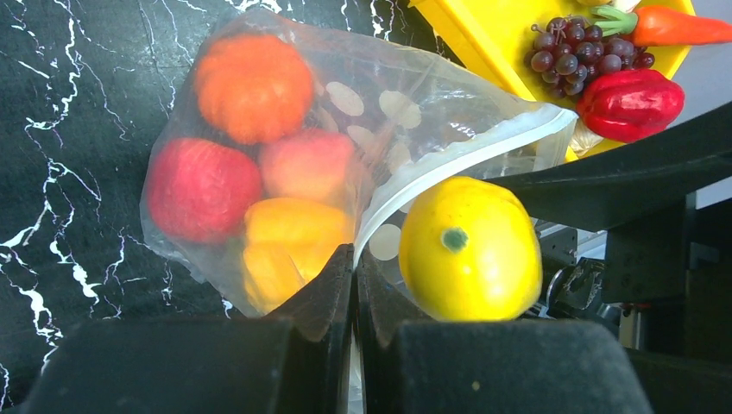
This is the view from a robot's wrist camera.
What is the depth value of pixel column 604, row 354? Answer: ~3.1 centimetres
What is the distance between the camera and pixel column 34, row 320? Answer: ~28.1 centimetres
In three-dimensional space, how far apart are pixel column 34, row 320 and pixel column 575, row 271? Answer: ~50.6 centimetres
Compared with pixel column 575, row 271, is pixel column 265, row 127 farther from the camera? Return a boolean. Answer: false
